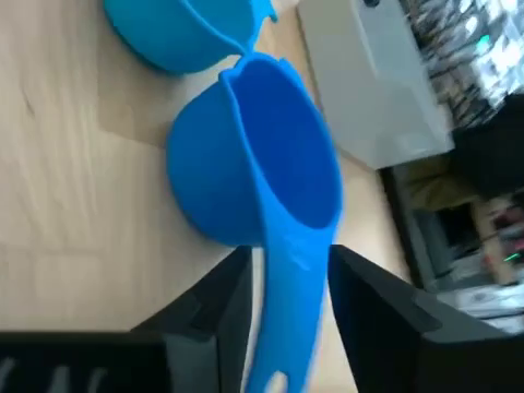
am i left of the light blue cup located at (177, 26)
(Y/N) N
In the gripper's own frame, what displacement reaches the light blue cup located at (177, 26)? 3.7 cm left / 6.9 cm up / 3.8 cm forward
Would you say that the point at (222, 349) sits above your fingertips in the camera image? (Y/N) N
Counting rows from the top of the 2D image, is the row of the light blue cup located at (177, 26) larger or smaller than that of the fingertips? smaller
